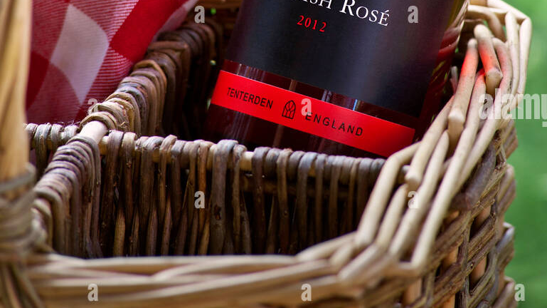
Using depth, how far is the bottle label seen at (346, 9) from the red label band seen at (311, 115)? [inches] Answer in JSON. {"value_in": 1.6}
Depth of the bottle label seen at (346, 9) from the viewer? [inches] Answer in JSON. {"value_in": 18.3}
